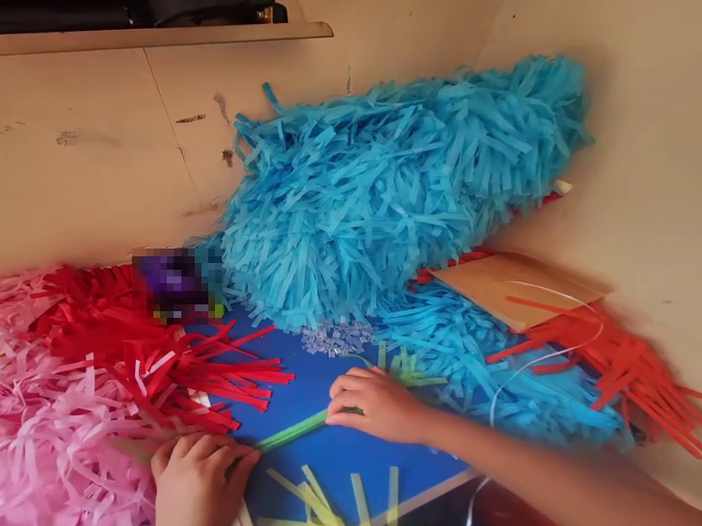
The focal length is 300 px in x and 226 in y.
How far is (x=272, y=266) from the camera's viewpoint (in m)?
0.45

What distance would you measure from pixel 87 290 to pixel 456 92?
0.65 metres

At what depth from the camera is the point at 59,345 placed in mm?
331

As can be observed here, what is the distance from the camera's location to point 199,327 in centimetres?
44.9

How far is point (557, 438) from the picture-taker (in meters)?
0.40

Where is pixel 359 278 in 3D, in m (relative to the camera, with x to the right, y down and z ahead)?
(0.011, 0.032, 0.478)

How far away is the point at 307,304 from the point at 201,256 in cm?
23.8

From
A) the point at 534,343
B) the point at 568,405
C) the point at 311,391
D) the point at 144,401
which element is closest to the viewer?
the point at 144,401

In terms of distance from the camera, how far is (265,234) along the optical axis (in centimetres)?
44.8

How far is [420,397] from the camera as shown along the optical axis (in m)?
0.41

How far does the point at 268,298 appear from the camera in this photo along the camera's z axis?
46.7 cm

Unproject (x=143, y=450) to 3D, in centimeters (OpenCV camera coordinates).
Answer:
(-22.8, 27.9, 28.5)

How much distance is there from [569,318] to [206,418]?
0.55 m

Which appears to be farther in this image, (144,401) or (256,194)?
(256,194)

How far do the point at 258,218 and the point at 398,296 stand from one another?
279mm

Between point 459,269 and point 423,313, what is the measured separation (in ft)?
0.42

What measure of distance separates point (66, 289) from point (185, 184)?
0.30 metres

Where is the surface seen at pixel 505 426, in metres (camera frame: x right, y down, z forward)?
(0.180, 0.261, 0.395)

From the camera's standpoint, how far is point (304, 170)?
1.420ft

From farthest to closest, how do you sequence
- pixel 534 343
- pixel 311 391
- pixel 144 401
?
pixel 534 343, pixel 311 391, pixel 144 401

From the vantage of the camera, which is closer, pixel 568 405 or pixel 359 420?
pixel 359 420

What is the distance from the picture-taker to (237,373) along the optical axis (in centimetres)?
39.3
